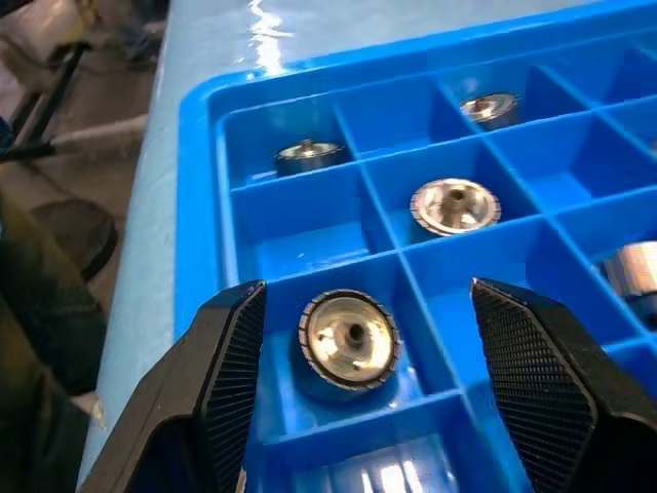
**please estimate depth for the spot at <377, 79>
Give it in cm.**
19.0 cm.

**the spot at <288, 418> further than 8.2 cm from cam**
Yes.

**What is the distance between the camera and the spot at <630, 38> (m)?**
0.198 m.

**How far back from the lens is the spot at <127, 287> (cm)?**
17.5 cm.

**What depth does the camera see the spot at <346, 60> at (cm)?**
18.3 cm.

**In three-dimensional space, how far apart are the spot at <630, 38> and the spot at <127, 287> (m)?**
0.265 m.

